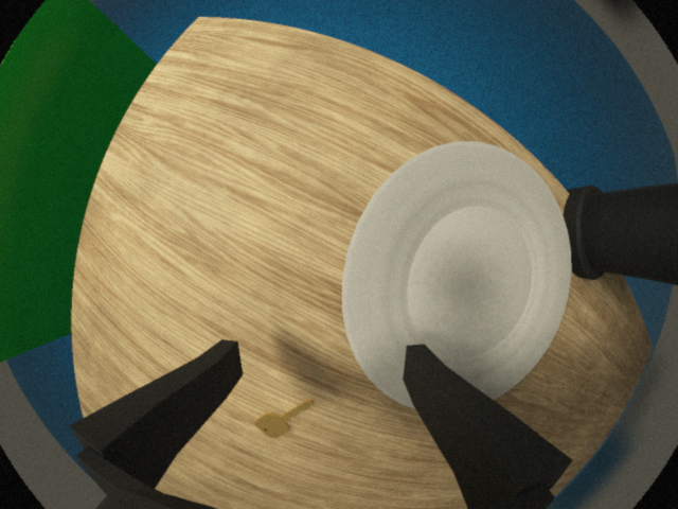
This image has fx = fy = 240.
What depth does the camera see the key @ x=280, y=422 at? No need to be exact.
151 mm
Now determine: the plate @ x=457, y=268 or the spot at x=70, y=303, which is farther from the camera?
The spot at x=70, y=303
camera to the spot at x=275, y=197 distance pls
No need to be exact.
144 mm
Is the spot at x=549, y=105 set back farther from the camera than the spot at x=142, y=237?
Yes
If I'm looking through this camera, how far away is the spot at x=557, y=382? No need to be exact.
160 mm
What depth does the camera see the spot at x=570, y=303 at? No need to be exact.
154 mm
